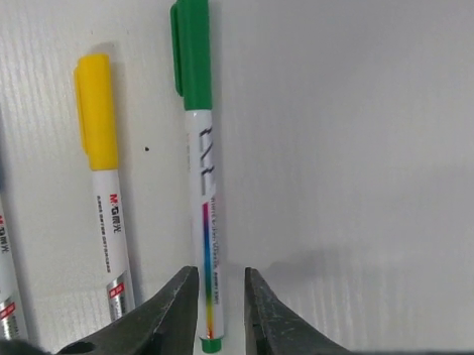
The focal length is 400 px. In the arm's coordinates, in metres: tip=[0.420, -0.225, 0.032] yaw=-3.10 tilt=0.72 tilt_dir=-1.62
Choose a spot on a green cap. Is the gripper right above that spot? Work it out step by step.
Green cap: pixel (190, 13)
Spot straight below the gripper: (237, 266)
Offset right in the image ≈ -0.017 m
Offset up in the image ≈ 0.095 m
Image right, in the arm's axes = (cos(yaw), sin(yaw)) = (cos(-3.10), sin(-3.10)) = (-0.999, -0.042)
Image up, in the arm's axes = (-sin(yaw), cos(yaw)) = (0.042, -0.999)
Move = offset right × image right + offset up × image up = -0.017 × (-0.999, -0.042) + 0.095 × (0.042, -0.999) = (0.021, -0.094) m
Target = tip + move = (0.420, -0.225) + (0.021, -0.094) = (0.441, -0.319) m
Distance to move = √(0.021² + (-0.094)²) = 0.096 m
Lined up (within 0.02 m)? 0.096 ≥ 0.02, so no
